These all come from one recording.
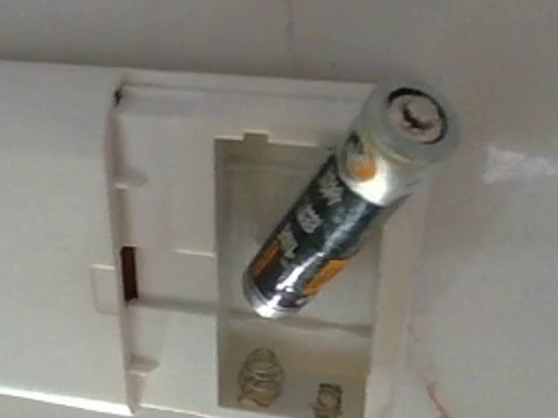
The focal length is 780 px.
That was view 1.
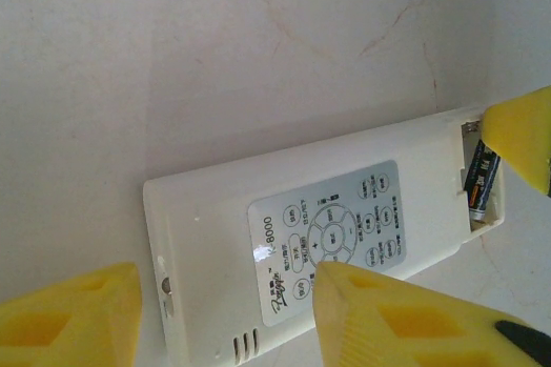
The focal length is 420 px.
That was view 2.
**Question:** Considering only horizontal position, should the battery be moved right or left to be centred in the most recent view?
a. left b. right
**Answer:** a

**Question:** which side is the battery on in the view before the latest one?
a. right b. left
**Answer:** a

